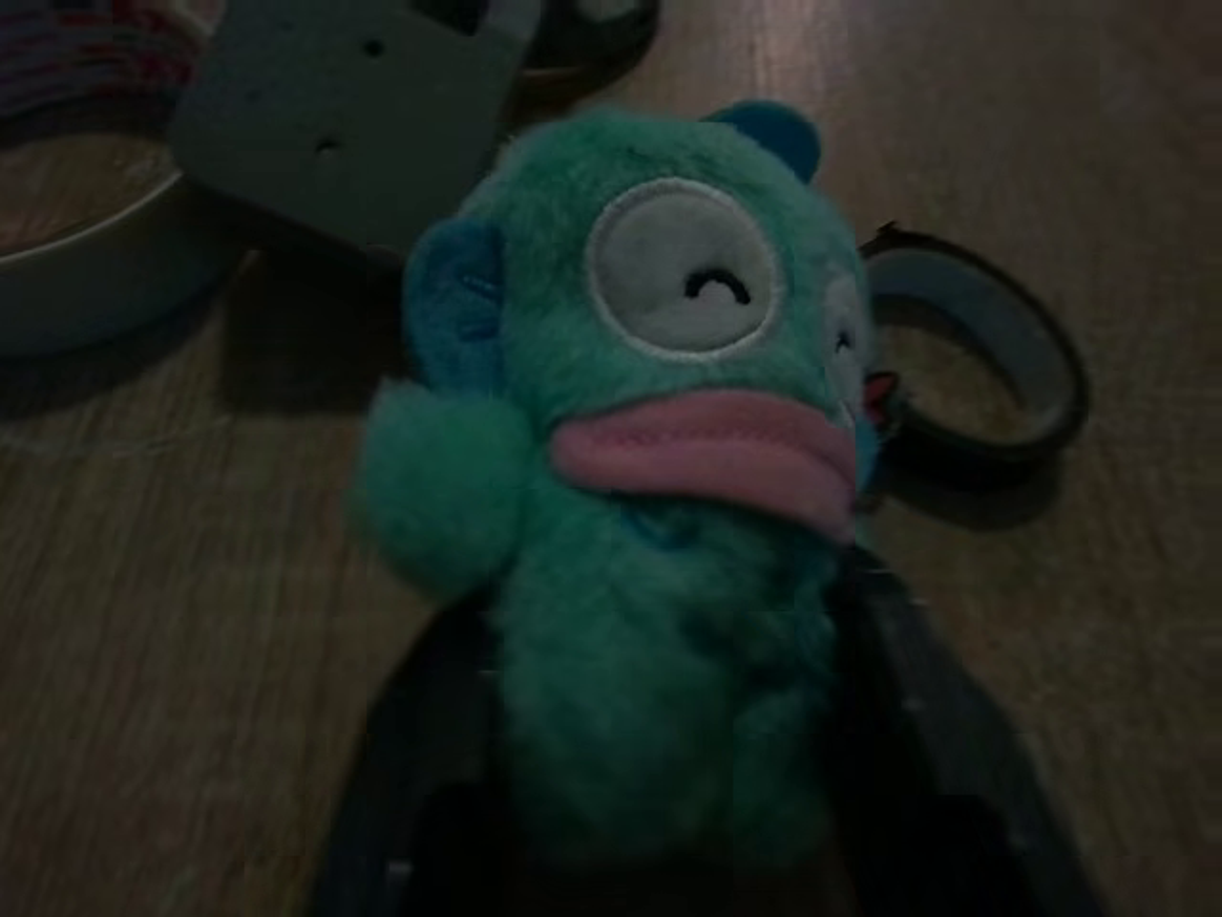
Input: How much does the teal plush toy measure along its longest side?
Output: approximately 3.3 in
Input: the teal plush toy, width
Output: approximately 2.1 in
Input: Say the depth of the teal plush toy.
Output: approximately 3.0 in
